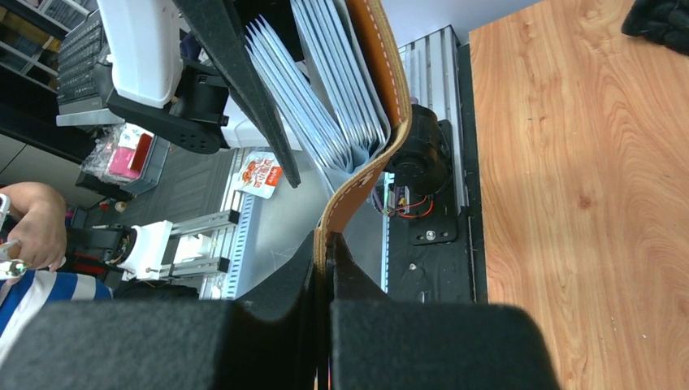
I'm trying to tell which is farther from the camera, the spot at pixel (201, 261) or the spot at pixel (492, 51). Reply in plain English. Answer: The spot at pixel (201, 261), I'd say.
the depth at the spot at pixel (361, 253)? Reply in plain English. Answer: Roughly 21.9 in.
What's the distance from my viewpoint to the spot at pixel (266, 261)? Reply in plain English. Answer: The spot at pixel (266, 261) sits about 27.1 in away.
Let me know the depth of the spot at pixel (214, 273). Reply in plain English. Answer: I'd estimate 29.3 in.
